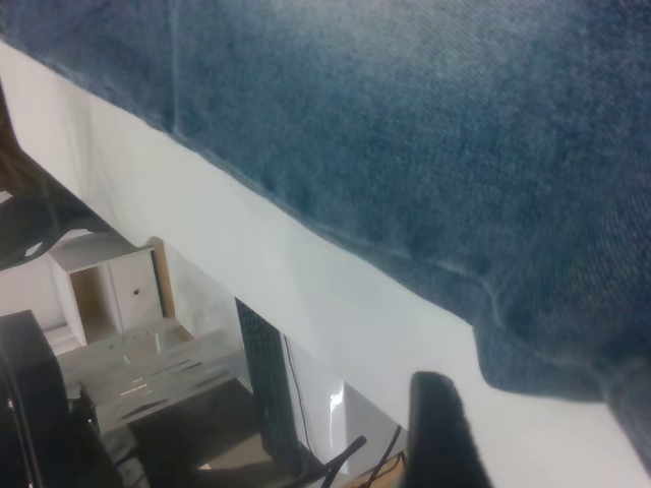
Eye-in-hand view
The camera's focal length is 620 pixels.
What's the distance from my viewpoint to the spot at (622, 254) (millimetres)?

120 millimetres

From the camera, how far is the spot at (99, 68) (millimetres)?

269 millimetres

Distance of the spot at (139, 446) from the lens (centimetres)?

118.3 centimetres

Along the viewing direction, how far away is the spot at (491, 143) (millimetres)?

136 millimetres

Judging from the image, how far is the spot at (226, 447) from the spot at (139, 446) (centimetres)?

16.6 centimetres

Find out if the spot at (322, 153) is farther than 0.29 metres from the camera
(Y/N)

N

